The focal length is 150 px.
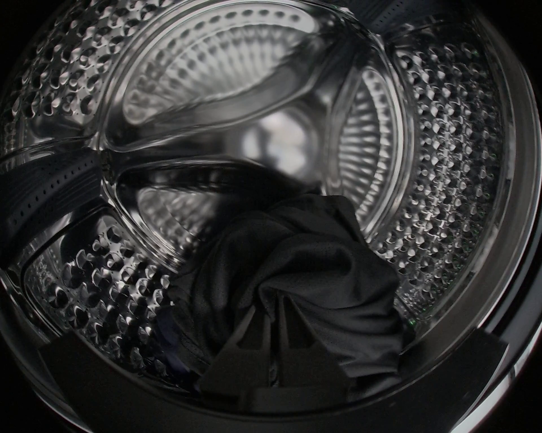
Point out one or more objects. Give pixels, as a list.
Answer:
- drum [451,140]
- black garment [315,265]

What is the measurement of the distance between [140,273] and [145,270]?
0.035 feet

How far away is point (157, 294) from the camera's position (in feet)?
0.523

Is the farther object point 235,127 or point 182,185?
point 182,185

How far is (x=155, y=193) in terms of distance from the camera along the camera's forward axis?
0.166m

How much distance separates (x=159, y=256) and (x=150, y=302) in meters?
0.073

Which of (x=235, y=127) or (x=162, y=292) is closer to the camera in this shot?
(x=235, y=127)

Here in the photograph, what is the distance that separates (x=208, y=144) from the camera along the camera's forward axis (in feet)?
0.448

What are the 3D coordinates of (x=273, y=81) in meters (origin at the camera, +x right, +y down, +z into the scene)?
(0.003, -0.132, 0.111)

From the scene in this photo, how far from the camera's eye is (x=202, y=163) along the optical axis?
5.78 inches

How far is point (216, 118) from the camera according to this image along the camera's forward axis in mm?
124

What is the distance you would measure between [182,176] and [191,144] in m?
0.041

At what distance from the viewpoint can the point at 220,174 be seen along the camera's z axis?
0.157 meters

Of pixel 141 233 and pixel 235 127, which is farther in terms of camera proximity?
pixel 141 233

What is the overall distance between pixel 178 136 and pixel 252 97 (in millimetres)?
87

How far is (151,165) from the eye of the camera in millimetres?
142

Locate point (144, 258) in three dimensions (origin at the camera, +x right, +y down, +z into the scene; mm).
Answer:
(-191, 64, 173)

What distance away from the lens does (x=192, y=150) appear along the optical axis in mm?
139
